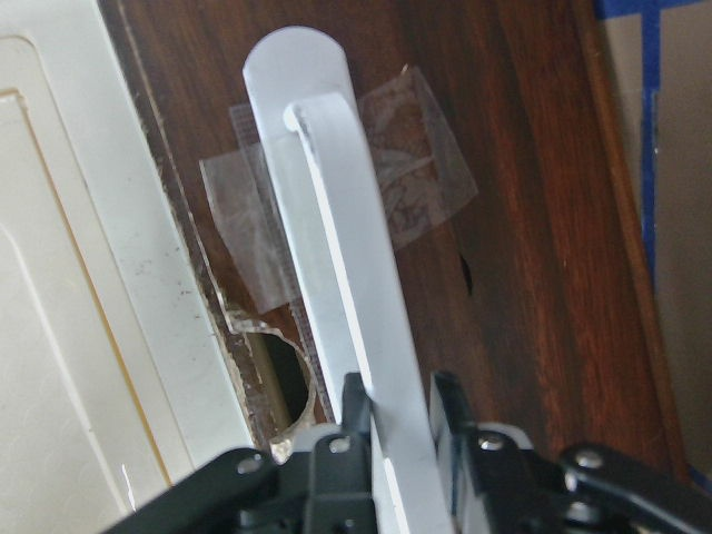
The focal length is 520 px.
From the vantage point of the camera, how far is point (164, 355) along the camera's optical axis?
216mm

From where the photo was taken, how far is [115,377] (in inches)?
8.39

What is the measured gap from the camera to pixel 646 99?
0.739 feet

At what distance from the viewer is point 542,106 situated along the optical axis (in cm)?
22.9

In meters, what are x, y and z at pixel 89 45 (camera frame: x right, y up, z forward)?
(-0.105, 0.084, 0.198)

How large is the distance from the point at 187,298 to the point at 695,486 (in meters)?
0.272

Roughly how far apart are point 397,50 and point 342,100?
0.097 m

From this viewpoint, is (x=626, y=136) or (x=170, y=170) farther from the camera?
(x=626, y=136)

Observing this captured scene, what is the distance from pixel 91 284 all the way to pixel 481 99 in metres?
0.178

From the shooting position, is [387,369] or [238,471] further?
[387,369]

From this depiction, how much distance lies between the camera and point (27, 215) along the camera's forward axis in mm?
200

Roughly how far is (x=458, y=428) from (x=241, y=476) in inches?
1.95

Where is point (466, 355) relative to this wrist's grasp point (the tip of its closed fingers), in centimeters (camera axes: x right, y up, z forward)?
(3.4, -0.2, 7.5)

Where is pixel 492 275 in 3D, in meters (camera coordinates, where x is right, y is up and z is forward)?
(0.057, -0.005, 0.232)

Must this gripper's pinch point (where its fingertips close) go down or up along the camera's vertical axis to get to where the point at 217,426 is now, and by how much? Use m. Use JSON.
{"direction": "down", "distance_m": 0.030}

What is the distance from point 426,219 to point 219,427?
12.6 cm

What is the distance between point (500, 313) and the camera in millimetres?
235

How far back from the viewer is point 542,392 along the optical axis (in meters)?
0.243

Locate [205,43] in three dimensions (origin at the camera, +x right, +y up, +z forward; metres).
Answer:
(-0.061, 0.085, 0.200)

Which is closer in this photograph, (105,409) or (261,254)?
(261,254)

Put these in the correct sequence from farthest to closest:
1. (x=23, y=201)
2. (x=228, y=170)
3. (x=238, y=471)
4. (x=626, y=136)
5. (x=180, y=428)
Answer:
(x=626, y=136), (x=180, y=428), (x=23, y=201), (x=228, y=170), (x=238, y=471)

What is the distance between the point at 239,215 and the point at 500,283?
119 mm

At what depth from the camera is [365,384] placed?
137 mm

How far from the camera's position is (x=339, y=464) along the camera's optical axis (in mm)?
101

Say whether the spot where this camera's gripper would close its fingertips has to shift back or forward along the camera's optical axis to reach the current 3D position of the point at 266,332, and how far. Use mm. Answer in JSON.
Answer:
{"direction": "forward", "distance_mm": 48}

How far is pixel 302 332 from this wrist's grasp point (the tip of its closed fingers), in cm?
4.7

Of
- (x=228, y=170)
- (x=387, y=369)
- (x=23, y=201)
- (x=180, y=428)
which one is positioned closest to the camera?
(x=387, y=369)
